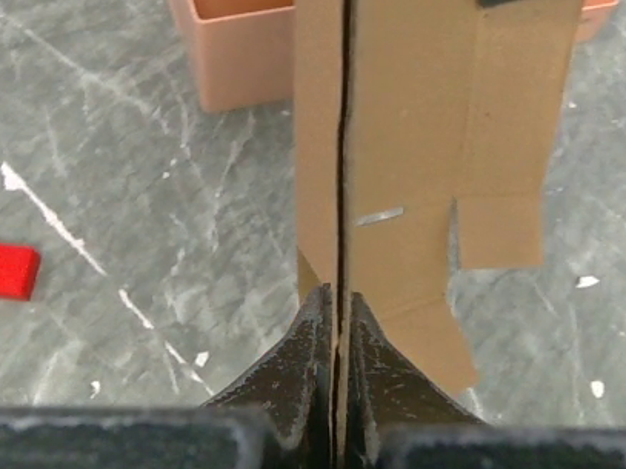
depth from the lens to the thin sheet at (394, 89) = 267 mm
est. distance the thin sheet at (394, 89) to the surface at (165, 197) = 181 mm
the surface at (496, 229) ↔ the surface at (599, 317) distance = 128 mm
